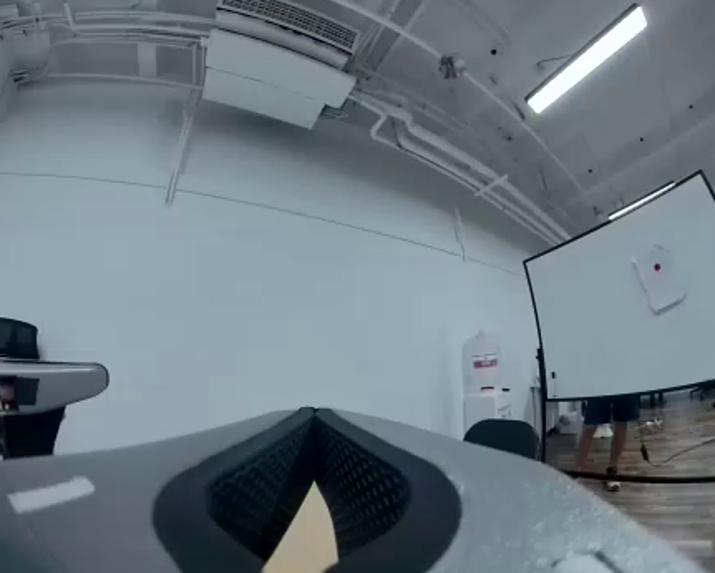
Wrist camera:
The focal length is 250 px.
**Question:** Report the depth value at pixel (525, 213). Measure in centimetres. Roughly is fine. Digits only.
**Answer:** 254

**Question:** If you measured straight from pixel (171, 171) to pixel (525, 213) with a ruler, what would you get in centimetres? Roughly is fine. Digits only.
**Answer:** 326

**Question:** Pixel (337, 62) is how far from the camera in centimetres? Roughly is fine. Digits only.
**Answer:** 123

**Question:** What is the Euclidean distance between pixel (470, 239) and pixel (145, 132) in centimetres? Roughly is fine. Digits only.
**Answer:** 289

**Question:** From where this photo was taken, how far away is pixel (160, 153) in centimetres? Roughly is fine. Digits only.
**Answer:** 116

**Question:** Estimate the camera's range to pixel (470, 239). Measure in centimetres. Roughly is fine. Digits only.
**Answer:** 247

